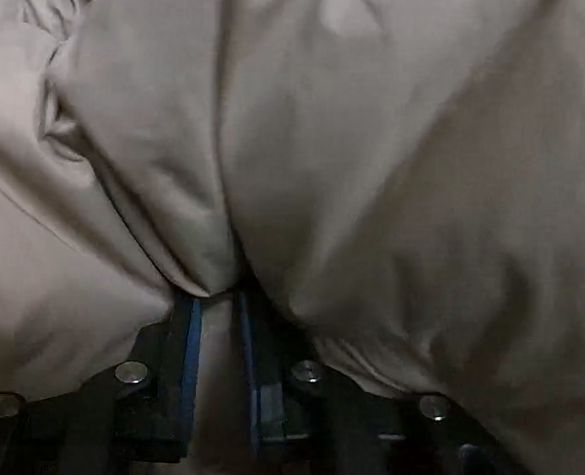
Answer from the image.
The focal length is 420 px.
What is the Euclidean distance between point x=47, y=433 and point x=123, y=391, in millimetres? Return JSON.
Answer:
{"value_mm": 17}
What's the range from the camera to point x=115, y=263, in millimetres? Return JSON.
Answer:
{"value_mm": 103}
Camera-to-point x=47, y=433 range, in millimetres? Return JSON.
Answer:
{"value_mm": 59}
Of point x=118, y=221 and point x=123, y=391, which one is farther from the camera? Return JSON.
Answer:
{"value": "point x=118, y=221"}
Please tell me the depth of point x=361, y=190 as seen from the camera. [millimetres] Return JSON.
Answer:
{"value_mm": 78}
Work out how far point x=167, y=107 is from the camera's viewpoint. [millimetres] Return JSON.
Answer:
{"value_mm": 85}
